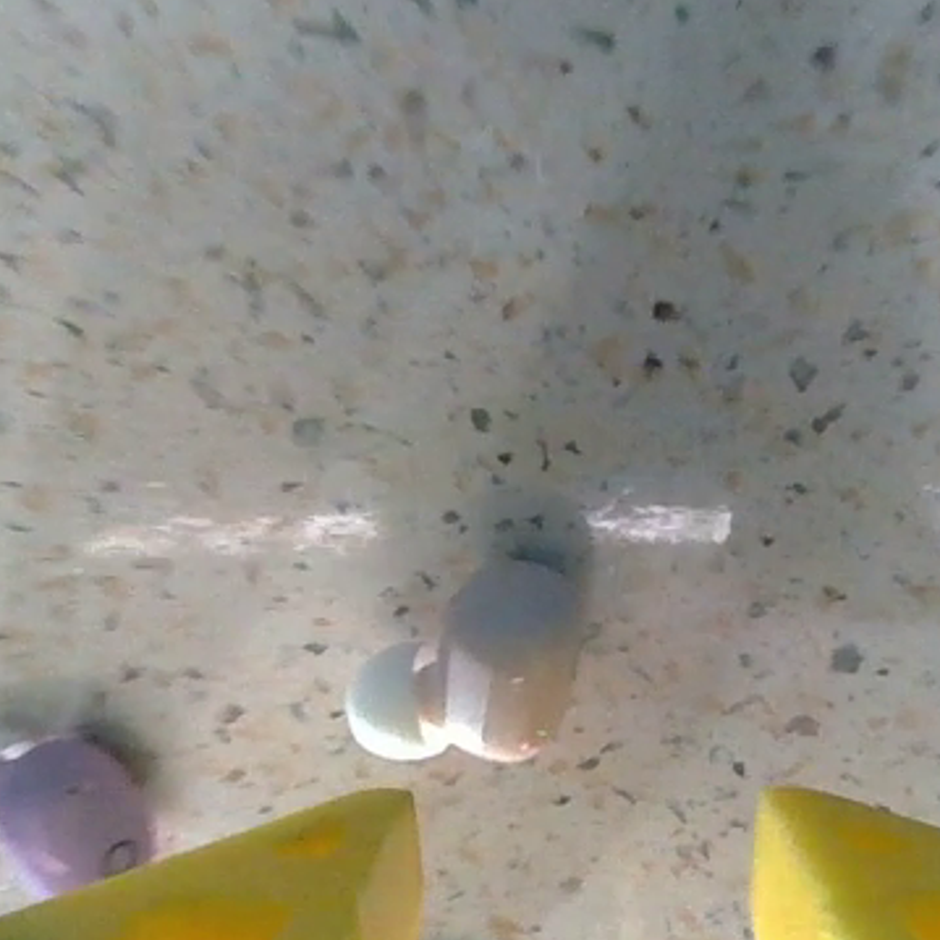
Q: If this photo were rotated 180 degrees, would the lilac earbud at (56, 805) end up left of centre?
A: No
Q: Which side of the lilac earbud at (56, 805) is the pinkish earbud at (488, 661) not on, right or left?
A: Left
